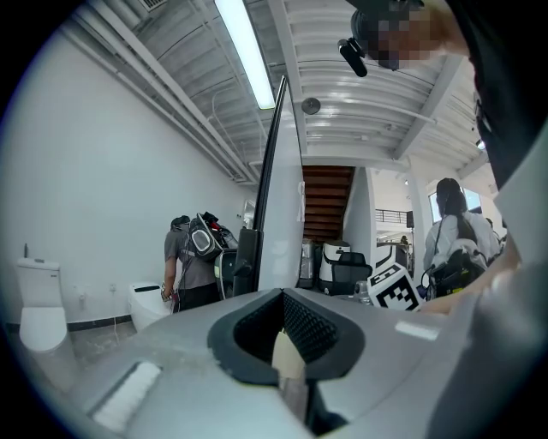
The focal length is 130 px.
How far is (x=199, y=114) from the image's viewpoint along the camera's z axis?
127.4cm

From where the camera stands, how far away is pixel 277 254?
34.9cm

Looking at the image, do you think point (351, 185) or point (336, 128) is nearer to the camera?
point (336, 128)

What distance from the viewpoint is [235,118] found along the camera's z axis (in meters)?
1.673

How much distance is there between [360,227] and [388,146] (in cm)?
157.8

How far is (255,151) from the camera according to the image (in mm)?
2436

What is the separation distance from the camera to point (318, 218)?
3275 millimetres

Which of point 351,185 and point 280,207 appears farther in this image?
point 351,185

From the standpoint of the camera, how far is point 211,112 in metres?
1.523

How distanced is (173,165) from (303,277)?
308.9 centimetres

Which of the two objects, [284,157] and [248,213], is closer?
[284,157]

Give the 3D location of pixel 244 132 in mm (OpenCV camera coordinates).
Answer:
(-580, -1562, 1962)

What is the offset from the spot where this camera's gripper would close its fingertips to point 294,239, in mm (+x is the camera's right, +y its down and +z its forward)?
(90, 49, 614)

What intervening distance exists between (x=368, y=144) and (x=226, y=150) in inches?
98.07

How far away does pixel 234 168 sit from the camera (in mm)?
2635

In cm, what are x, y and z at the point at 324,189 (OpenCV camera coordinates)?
(106.4, -71.5, 276.7)

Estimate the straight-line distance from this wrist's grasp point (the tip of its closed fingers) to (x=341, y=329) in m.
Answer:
0.062

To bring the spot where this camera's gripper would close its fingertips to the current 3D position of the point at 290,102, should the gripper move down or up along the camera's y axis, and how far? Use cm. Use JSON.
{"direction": "up", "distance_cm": 52.7}

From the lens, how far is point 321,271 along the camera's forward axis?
8.045ft

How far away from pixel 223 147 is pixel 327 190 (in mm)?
2270

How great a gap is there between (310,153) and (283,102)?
197.1cm

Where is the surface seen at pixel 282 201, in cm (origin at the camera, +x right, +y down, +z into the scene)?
(1.5, -5.6, 36.4)

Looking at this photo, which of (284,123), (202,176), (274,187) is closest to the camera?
(274,187)

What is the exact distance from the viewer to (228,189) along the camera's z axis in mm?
3077

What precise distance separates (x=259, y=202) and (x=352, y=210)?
293.8 centimetres

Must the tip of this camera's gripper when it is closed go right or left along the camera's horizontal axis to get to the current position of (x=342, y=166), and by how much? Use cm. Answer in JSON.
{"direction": "right", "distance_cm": 131.2}

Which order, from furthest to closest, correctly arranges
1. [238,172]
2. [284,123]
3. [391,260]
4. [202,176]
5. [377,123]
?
[238,172]
[202,176]
[391,260]
[377,123]
[284,123]
